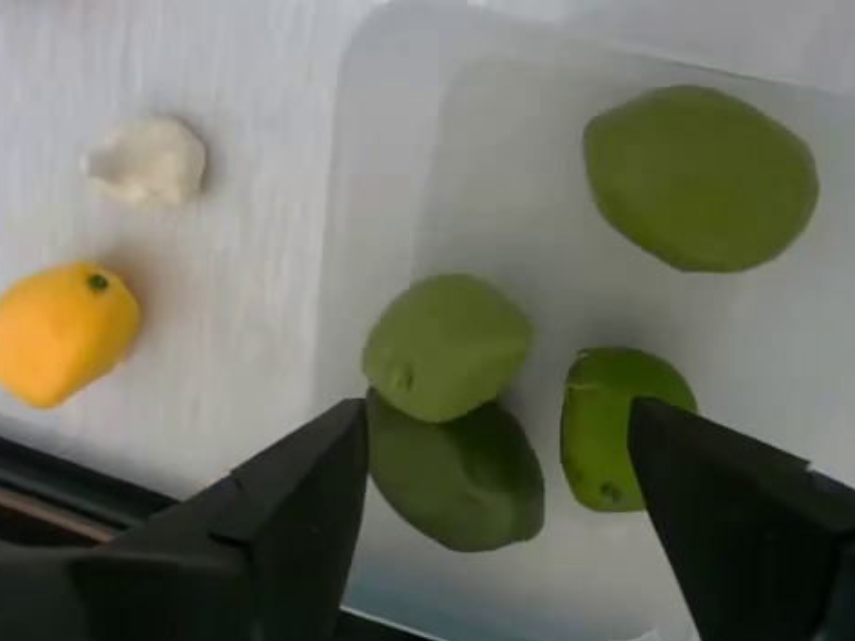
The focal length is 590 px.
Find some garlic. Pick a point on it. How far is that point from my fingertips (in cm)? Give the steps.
Where the fingertips would meet: at (497, 434), depth ≈ 11.0 cm
Garlic: at (145, 163), depth ≈ 21.7 cm
Ahead = object depth - fingertip depth = 21.7 - 11.0 = 10.7 cm
Right of the fingertips ≈ -12.1 cm
Down from the fingertips ≈ -8.1 cm
Distance = √(ahead² + right² + down²) = √(10.7² + (-12.1)² + (-8.1)²) = 18.1 cm
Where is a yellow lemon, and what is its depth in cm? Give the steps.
Pixel: (62, 323)
Edges: (25, 279), (91, 378)
Size in pixels = √((91 - 25)² + (378 - 279)²) = 119 px
Real size ≈ 4.7 cm
Distance from the camera = focal length · real size / size in pixels = 590 · 4.7 / 119 = 23.3 cm
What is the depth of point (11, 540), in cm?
32.7
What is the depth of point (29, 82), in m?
0.226
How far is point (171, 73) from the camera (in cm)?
21.2
